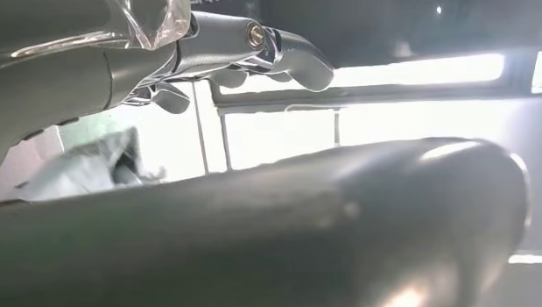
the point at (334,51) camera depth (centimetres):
31.7
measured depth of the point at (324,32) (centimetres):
31.3
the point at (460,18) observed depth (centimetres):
29.3
